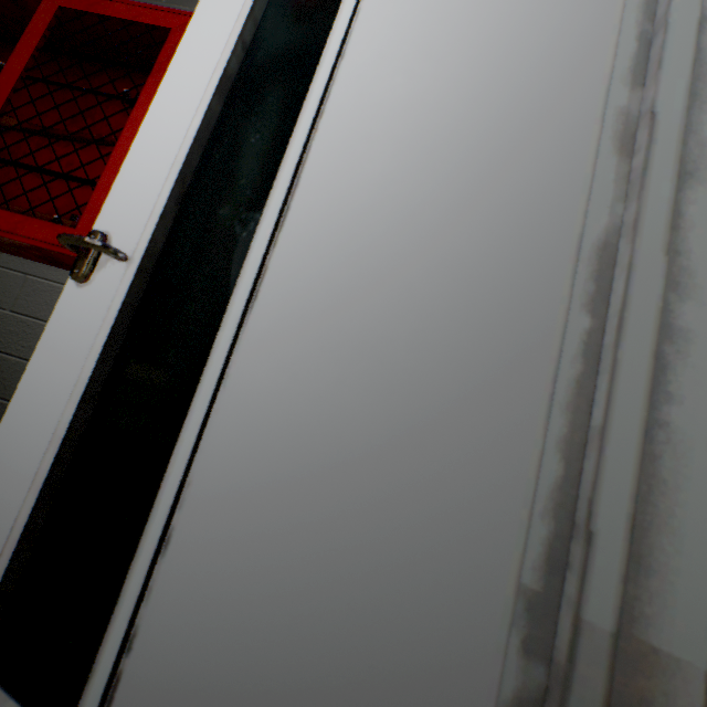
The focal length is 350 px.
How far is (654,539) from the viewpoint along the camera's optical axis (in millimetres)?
469

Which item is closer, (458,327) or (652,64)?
(458,327)

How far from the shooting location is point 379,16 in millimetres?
725

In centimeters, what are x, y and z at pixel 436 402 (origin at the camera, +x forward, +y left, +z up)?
(49, -12, -7)

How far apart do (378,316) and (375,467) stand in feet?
0.73

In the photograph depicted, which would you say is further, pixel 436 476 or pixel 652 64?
pixel 652 64

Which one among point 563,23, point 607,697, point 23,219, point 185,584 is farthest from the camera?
point 23,219

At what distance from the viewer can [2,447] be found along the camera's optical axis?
71cm

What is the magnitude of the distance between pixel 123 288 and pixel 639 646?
3.27 feet

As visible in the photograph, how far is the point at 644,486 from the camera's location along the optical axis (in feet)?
1.58

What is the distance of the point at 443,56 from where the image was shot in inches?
25.5

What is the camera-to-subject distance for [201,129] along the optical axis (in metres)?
0.79

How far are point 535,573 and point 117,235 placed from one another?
39.0 inches

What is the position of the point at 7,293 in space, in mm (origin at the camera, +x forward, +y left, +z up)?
(1475, 1445, 251)

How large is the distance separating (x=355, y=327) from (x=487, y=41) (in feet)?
1.87

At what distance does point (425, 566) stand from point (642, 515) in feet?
1.00

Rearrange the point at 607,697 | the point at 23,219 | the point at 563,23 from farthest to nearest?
the point at 23,219 > the point at 563,23 > the point at 607,697

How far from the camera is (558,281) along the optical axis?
0.48m

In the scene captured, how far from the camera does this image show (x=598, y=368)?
1.69ft

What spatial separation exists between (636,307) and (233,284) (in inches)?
26.0

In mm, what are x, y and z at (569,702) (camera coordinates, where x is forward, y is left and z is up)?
(411, -251, -405)

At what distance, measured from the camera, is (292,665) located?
1.49 feet

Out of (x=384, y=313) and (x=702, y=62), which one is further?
(x=702, y=62)
